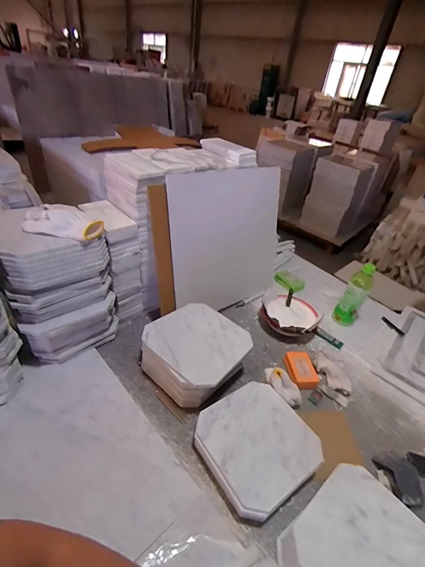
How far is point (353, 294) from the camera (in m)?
0.860
